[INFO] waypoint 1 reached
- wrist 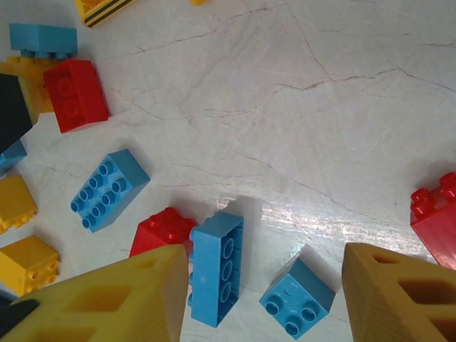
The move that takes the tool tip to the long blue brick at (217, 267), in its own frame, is 2.7 cm left, 9.1 cm down and 8.2 cm forward.
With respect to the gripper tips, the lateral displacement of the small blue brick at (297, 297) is 2.1 cm right.
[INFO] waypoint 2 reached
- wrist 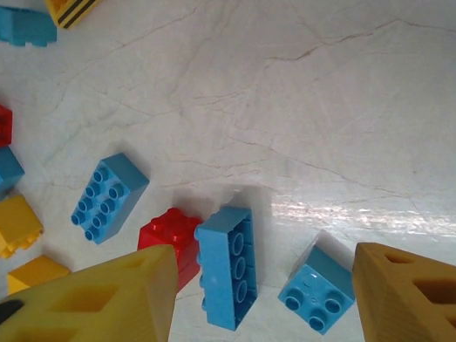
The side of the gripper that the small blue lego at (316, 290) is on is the right.
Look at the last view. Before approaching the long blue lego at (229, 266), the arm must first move 1.8 cm left and 7.7 cm down.
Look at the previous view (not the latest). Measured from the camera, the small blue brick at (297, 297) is 20.2 cm away.
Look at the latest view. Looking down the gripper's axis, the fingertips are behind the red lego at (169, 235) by 9.3 cm.
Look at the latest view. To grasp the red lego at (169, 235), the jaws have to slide left.
